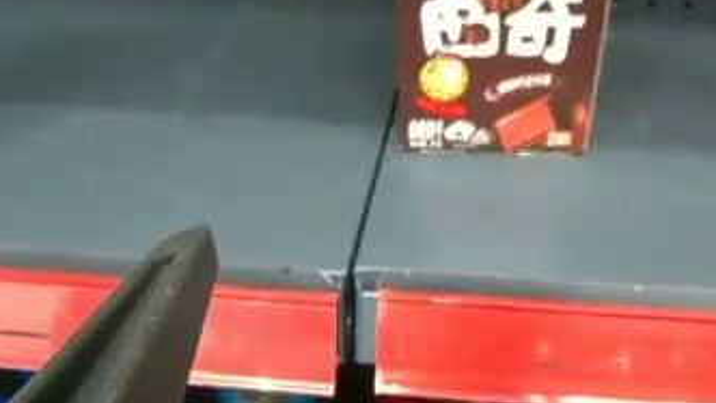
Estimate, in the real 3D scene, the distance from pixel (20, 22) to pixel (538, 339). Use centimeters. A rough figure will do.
40 cm or so.
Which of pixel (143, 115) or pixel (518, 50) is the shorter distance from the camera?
The closer one is pixel (518, 50).
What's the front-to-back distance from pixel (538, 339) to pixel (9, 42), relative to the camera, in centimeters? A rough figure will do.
About 20 cm further away.
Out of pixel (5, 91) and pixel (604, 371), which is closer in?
That's pixel (604, 371).
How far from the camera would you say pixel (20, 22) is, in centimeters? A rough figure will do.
Around 50 cm.
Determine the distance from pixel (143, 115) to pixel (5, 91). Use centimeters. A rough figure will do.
roughly 8 cm
